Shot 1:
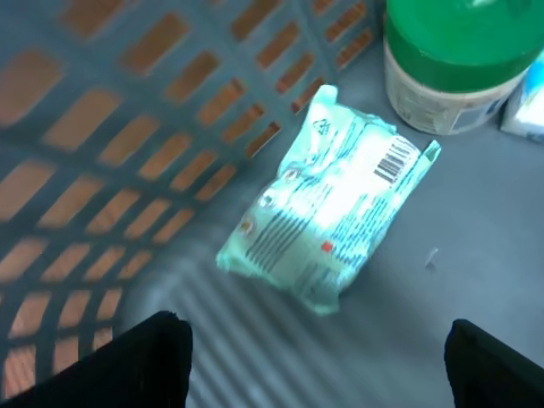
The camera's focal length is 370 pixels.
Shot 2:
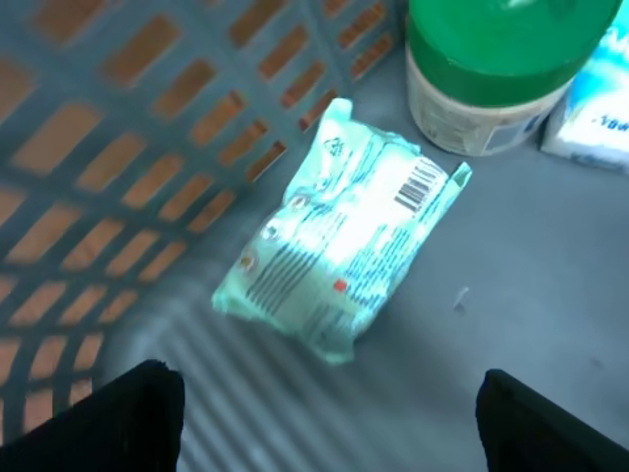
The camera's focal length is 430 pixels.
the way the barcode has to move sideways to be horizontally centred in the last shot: left.
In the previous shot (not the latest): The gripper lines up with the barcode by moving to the right.
